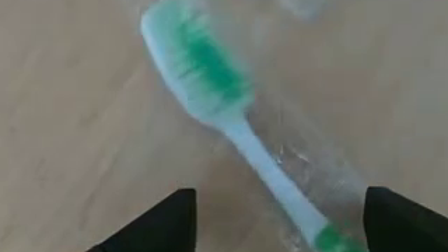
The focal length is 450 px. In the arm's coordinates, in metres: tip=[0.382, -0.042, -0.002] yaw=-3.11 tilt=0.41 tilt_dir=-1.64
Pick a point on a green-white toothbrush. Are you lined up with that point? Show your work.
Green-white toothbrush: pixel (230, 118)
Spot straight below the gripper: (275, 199)
Error right in the picture ~ -0.011 m
Error up in the picture ~ 0.021 m
Picture right, in the arm's axes = (cos(yaw), sin(yaw)) = (cos(-3.11), sin(-3.11)) = (-1.000, -0.032)
Picture up, in the arm's axes = (-sin(yaw), cos(yaw)) = (0.032, -1.000)
Move = error right * picture right + error up * picture up = -0.011 * (-1.000, -0.032) + 0.021 * (0.032, -1.000) = (0.012, -0.021) m
Target = tip + move = (0.382, -0.042) + (0.012, -0.021) = (0.394, -0.063) m
Length of the move = sqrt(0.012**2 + (-0.021)**2) = 0.024 m
Lined up (within 0.02 m)? 0.024 >= 0.02, so no
